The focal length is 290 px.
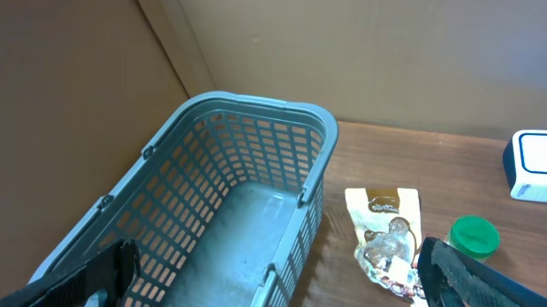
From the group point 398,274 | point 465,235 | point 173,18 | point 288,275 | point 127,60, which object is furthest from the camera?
point 173,18

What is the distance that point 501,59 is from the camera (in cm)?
55.1

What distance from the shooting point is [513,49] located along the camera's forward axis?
1.743 ft

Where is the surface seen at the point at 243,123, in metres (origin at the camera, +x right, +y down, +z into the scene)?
(-0.057, -0.059, 0.552)

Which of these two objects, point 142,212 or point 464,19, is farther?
point 464,19

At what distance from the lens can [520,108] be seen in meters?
0.610

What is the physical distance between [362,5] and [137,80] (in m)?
0.515

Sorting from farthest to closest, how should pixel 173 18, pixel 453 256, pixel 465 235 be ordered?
pixel 173 18 → pixel 465 235 → pixel 453 256

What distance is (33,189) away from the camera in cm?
50.4

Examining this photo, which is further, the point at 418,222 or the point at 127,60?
the point at 127,60

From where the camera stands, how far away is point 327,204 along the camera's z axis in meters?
0.657

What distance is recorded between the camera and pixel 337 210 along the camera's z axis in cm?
64.2

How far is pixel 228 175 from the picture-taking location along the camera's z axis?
668 mm

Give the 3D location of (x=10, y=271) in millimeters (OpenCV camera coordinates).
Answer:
(-457, 205, 498)

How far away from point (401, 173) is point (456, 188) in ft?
0.375

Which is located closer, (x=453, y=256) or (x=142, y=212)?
(x=453, y=256)

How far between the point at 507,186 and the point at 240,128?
570mm

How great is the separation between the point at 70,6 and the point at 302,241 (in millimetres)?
578

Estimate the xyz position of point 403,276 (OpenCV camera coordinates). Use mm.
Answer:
(231, 219, 504)

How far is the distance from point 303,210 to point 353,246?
11.33 inches

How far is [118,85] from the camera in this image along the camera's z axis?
24.29 inches

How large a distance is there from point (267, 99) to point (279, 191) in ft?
0.803

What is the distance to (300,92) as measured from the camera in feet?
2.641
